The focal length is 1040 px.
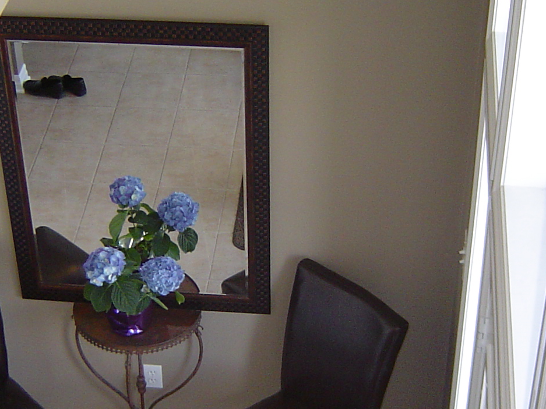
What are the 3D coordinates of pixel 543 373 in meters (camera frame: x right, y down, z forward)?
(0.34, 0.22, 1.33)

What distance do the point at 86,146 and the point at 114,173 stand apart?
14 centimetres

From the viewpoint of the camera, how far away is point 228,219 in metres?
3.65

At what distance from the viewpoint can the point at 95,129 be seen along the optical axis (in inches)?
141

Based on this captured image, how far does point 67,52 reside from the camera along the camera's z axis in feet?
11.2

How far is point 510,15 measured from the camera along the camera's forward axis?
2.16 meters

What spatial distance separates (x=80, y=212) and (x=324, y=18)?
3.69 ft

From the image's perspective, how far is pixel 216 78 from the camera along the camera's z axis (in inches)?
134

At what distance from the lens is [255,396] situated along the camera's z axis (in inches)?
159

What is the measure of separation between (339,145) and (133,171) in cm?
74

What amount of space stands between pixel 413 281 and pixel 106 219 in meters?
1.11

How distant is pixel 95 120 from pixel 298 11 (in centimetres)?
81

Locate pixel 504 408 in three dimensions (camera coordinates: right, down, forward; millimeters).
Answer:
(378, 333, 1694)

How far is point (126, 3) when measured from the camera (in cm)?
331

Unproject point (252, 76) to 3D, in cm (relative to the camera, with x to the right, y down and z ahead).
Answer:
(-7, -41, 336)

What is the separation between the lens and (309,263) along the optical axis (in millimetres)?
3611

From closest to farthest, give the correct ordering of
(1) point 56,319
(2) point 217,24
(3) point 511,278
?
(3) point 511,278
(2) point 217,24
(1) point 56,319

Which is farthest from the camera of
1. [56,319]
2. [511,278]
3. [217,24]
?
[56,319]

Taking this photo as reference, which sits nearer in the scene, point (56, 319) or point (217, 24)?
point (217, 24)

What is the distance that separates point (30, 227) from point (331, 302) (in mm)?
1122

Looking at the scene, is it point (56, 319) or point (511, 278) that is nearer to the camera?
point (511, 278)

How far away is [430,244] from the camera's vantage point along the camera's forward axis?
3.59 metres
